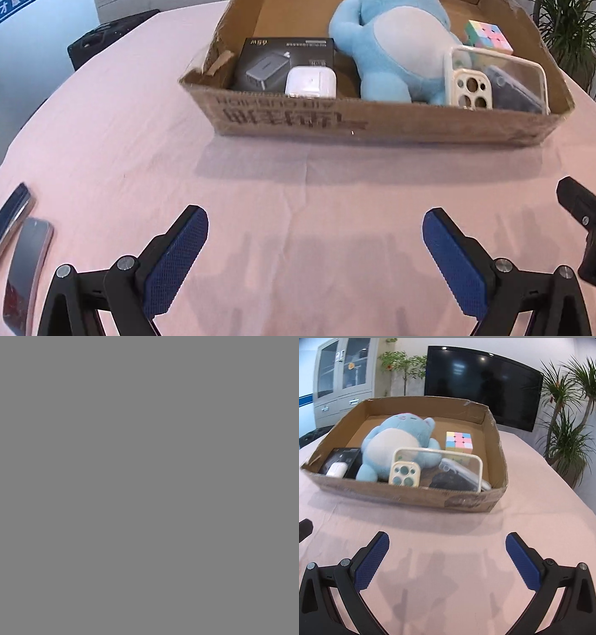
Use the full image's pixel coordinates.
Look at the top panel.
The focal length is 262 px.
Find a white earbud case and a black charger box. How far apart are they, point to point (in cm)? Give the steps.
White earbud case: at (311, 82), depth ≈ 20.5 cm
Black charger box: at (287, 59), depth ≈ 22.9 cm
Difference across the image ≈ 3.4 cm
Depth difference = 22.9 − 20.5 = 2.4 cm
Straight-line distance = √(difference across the image² + depth difference²) = √(3.4² + 2.4²) = 4.2 cm
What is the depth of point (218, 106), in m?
0.199
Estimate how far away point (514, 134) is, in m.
0.205
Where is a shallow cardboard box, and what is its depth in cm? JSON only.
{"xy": [295, 122], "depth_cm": 21.6}
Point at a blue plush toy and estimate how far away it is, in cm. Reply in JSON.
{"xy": [391, 37], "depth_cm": 21.3}
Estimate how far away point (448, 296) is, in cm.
12.5
